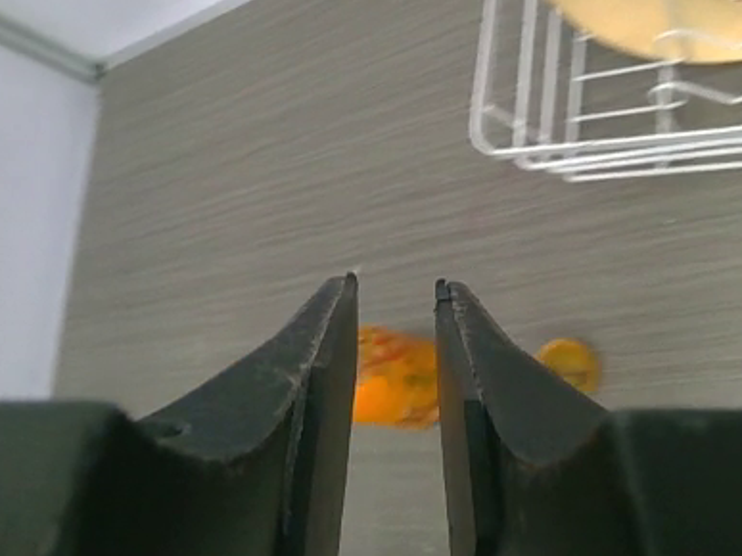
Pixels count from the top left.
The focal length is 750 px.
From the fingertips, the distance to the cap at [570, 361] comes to 350 mm.
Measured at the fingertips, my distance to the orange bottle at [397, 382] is 331 mm.
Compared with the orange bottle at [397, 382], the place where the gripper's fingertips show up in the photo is higher.
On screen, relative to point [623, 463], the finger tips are higher.
